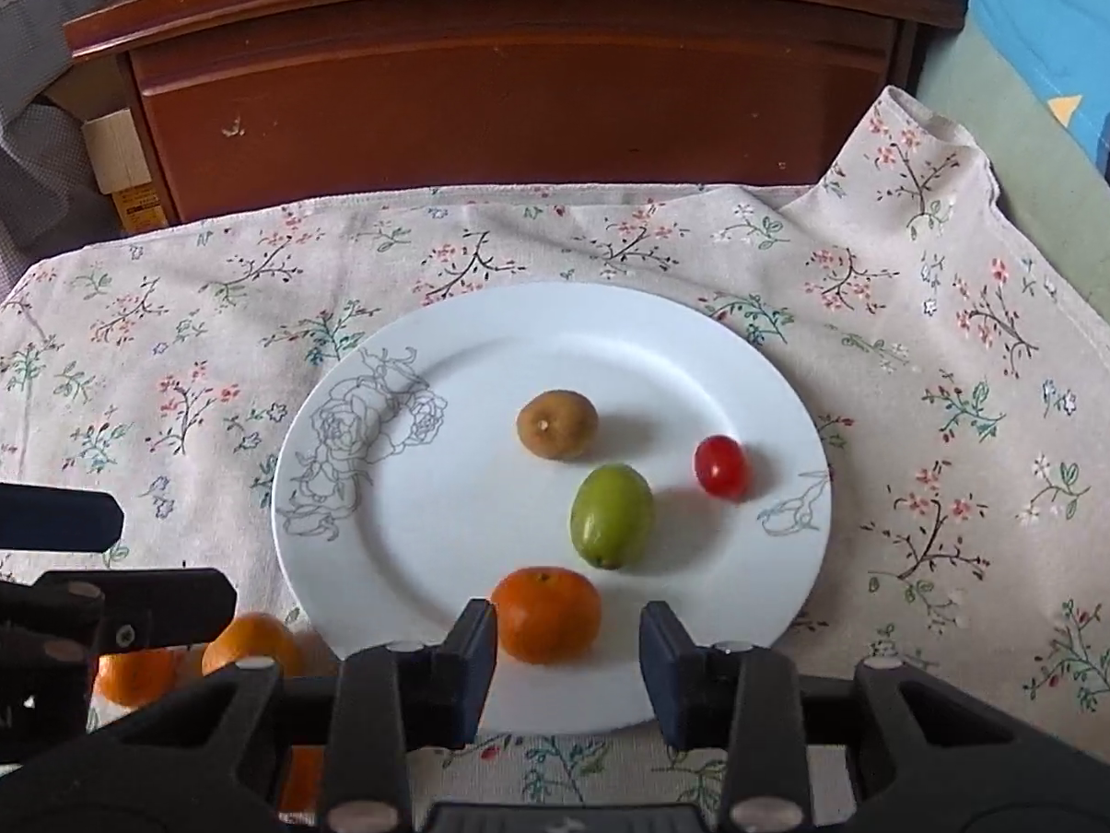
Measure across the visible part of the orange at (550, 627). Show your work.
Physical size ≈ 2.8 cm
Opposite edges: (539, 567), (557, 661)
Size in pixels = √((557 - 539)² + (661 - 567)²) = 96 px
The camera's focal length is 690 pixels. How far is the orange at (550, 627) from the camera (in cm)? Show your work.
Distance = focal length × physical size / size in pixels = 690 × 2.8 / 96 = 20.1 cm
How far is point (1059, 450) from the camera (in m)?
0.223
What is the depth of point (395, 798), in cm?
6.1
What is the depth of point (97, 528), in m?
0.167
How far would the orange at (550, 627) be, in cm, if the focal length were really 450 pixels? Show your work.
Distance = focal length × physical size / size in pixels = 450 × 2.8 / 96 = 13.1 cm
